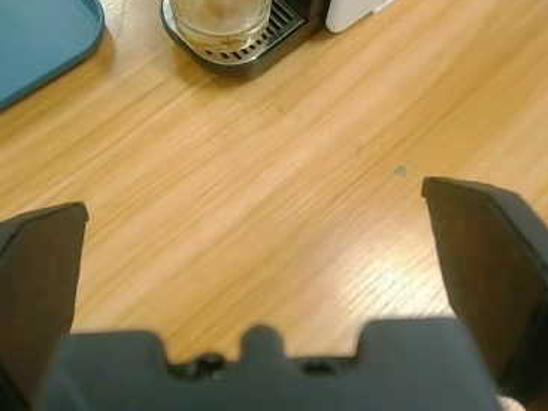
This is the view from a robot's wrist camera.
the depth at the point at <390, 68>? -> About 33.6 centimeters
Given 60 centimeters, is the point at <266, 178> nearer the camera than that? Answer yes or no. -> Yes
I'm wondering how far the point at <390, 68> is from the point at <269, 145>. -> About 11.1 centimeters
